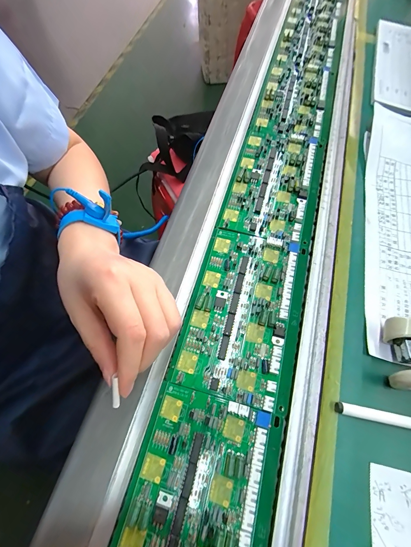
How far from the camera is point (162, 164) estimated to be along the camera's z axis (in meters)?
0.62

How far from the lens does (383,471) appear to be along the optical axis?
0.18m

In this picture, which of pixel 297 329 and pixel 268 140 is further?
pixel 268 140

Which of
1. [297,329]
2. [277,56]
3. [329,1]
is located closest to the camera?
[297,329]

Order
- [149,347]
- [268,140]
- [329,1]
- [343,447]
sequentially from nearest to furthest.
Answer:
[149,347] < [343,447] < [268,140] < [329,1]

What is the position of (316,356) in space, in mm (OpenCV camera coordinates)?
(89, 67, 214)

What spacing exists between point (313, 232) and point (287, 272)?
2.39 inches

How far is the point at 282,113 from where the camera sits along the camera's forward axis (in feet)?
1.18

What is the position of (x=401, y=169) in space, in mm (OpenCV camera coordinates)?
(212, -113, 288)

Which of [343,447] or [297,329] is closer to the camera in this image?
[343,447]

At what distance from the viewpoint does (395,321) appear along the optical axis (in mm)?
208

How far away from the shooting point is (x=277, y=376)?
216 mm

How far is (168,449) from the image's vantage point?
0.20 metres

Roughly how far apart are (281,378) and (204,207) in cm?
18.1

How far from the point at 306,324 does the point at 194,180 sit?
0.19 meters

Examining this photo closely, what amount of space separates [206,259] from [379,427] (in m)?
0.19

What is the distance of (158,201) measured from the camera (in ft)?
2.45

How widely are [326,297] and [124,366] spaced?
17.6 cm

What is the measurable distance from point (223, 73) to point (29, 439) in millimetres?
1809

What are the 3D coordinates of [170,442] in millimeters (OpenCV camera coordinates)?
(-26, 127, 200)

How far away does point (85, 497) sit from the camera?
18.0 cm

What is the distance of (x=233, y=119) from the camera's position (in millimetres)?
352

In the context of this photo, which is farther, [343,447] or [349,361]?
[349,361]
